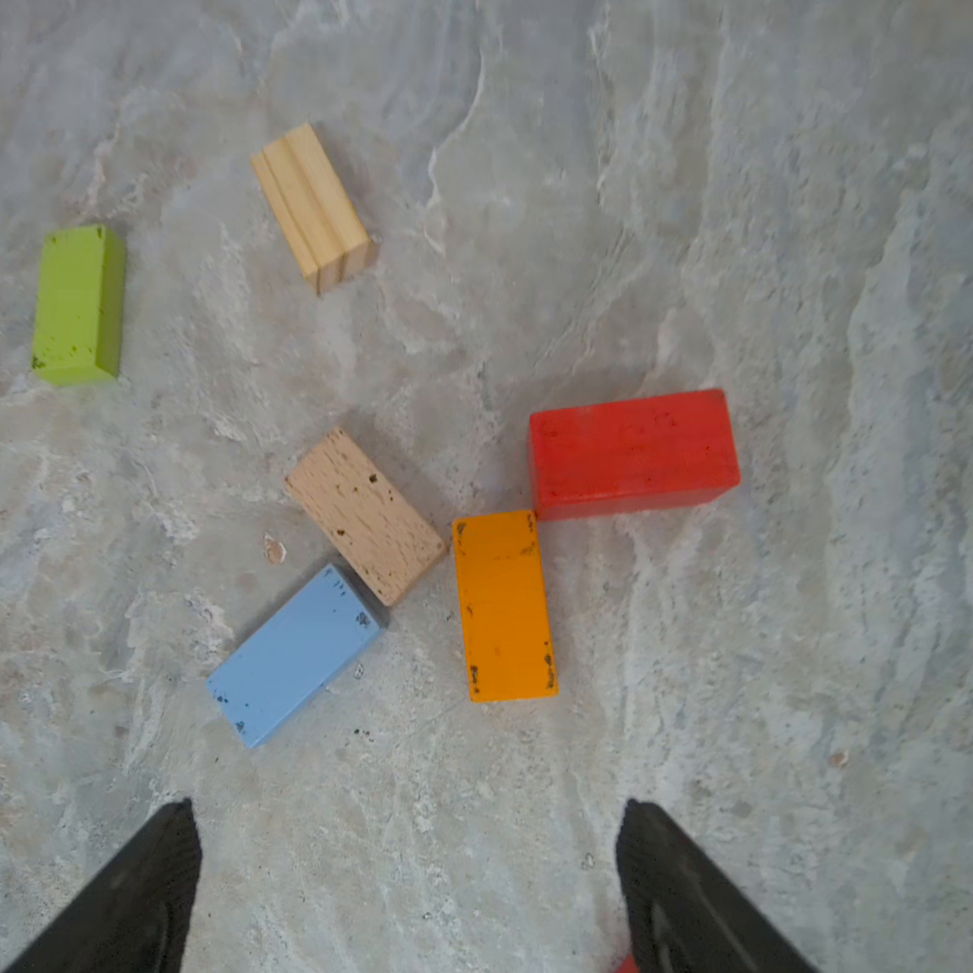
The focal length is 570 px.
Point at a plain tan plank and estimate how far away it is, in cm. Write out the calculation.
Position in the image: (359, 508)
Opposite edges: (306, 455), (419, 576)
Size in the image = sqrt((419 - 306)^2 + (576 - 455)^2) = 166 px
Actual size: about 5.9 cm
Depth = focal length * actual size / size in the image = 570 * 5.9 / 166 = 20.3 cm
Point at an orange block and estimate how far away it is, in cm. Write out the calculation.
Position in the image: (511, 671)
Opposite edges: (463, 612), (545, 602)
Size in the image = sqrt((545 - 463)^2 + (612 - 602)^2) = 83 px
Actual size: about 2.8 cm
Depth = focal length * actual size / size in the image = 570 * 2.8 / 83 = 19.2 cm
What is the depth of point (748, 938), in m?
0.064
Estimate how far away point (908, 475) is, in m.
0.193
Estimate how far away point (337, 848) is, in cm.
20.2
